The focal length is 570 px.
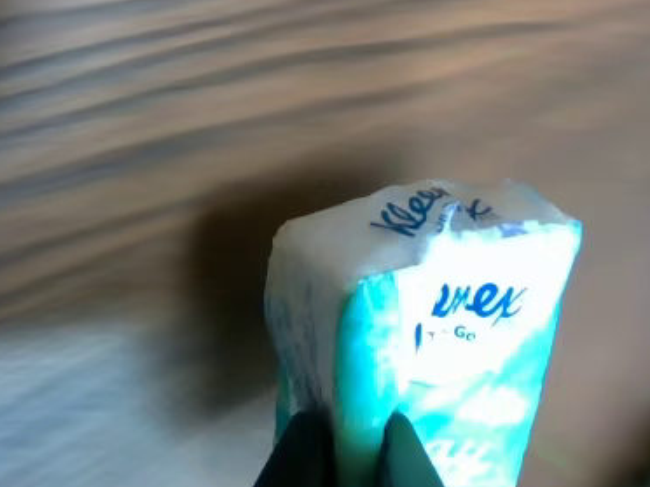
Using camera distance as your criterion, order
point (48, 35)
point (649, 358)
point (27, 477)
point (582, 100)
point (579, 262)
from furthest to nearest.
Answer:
point (649, 358), point (579, 262), point (582, 100), point (27, 477), point (48, 35)

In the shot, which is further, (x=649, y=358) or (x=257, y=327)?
(x=649, y=358)

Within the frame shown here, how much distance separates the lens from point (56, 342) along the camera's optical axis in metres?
0.09

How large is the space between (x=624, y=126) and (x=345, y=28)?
112 millimetres

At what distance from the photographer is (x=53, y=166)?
0.257 feet

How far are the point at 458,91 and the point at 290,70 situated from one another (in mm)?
42

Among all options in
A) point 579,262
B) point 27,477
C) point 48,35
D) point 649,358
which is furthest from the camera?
point 649,358

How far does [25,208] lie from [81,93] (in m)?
0.02

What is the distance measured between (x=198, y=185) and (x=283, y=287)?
0.071ft

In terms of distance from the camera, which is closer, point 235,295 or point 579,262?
point 235,295

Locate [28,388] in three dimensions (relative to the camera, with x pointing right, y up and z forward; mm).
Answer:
(-46, -23, 90)

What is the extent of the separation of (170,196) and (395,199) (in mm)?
36

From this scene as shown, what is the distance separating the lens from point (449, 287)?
84 millimetres

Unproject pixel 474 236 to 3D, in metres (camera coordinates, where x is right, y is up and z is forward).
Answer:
(0.023, 0.001, 0.085)

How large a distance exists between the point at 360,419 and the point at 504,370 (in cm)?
3.1

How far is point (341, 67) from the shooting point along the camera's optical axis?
9.9 centimetres

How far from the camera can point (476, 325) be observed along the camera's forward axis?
8.9 centimetres

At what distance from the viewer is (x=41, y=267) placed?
0.08m

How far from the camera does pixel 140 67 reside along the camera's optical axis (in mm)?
80

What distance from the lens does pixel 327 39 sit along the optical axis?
9.5cm

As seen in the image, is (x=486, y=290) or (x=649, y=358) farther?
(x=649, y=358)

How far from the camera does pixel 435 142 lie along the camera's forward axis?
4.77 inches

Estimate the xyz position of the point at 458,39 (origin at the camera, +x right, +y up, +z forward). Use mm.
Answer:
(27, 41, 112)
